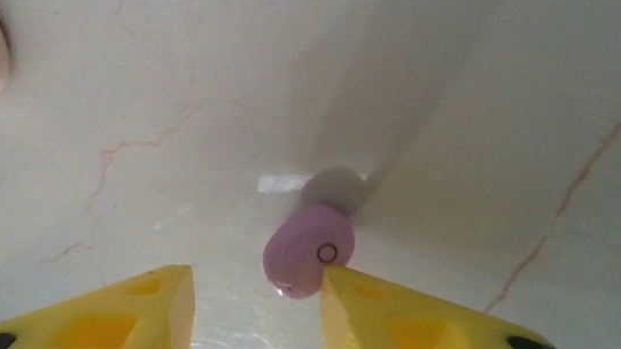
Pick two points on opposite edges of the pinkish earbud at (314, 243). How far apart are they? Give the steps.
True span ≈ 2.0 cm
Opposite edges: (273, 283), (343, 216)
Apparent span = sqrt((343 - 273)^2 + (283 - 216)^2) = 97 px
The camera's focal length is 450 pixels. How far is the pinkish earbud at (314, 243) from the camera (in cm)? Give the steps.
Depth = focal length * true span / apparent span = 450 * 2.0 / 97 = 9.3 cm
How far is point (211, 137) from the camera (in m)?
0.11
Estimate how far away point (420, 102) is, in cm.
8.2
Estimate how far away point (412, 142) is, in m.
0.09
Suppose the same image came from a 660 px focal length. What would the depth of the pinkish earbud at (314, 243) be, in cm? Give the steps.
Depth = focal length * true span / apparent span = 660 * 2.0 / 97 = 13.6 cm
